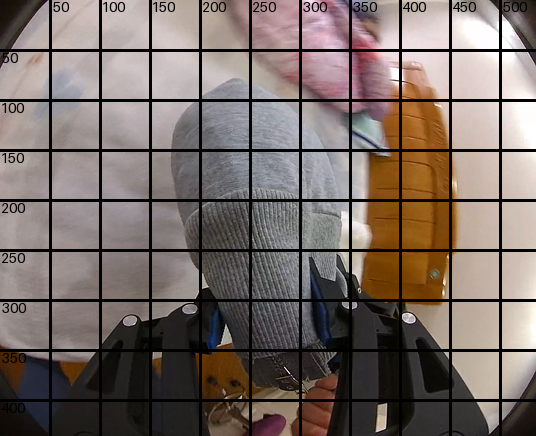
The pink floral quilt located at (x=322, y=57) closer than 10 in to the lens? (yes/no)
no
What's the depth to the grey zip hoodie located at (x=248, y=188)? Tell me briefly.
The camera is 3.3 in from the grey zip hoodie located at (x=248, y=188).
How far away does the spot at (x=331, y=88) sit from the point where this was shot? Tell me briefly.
The depth is 23.0 in.
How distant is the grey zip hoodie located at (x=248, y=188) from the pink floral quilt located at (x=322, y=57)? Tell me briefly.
~25.6 in
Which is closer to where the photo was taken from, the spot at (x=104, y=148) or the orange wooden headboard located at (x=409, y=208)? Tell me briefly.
The closer one is the spot at (x=104, y=148).
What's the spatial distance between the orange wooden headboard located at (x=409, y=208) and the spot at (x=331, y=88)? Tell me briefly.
Around 31.5 in, point to point.
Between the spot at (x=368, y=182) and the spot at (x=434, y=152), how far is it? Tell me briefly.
roughly 20.1 in
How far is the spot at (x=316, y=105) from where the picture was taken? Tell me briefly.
Roughly 26.6 in.
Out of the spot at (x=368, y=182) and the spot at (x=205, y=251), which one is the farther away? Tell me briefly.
It's the spot at (x=368, y=182).
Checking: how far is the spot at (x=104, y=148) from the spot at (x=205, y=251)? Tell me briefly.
Around 10.1 in.
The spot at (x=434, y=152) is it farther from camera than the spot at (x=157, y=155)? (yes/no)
yes
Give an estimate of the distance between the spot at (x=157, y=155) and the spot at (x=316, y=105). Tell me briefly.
It's about 24.6 in.
